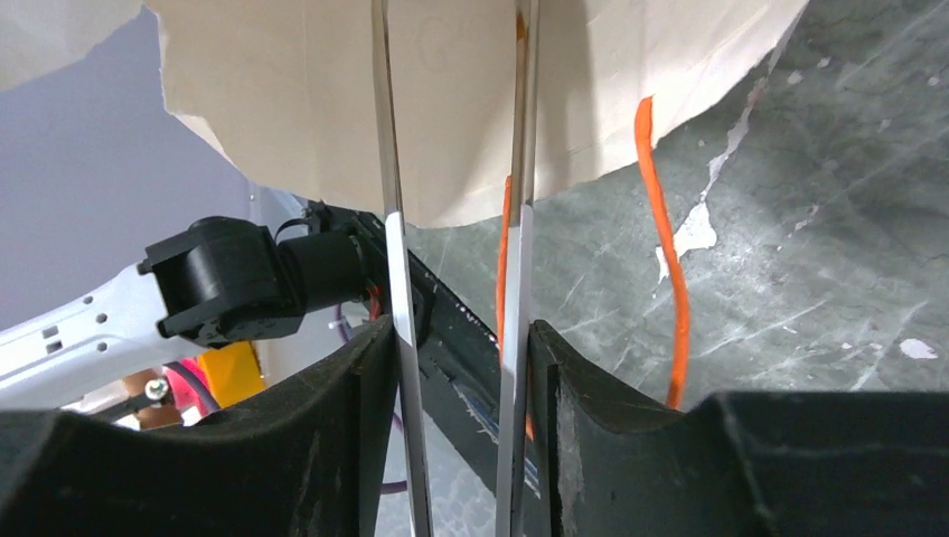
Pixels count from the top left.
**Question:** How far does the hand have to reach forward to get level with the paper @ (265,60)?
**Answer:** 0.062 m.

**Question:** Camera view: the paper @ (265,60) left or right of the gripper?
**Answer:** Left.

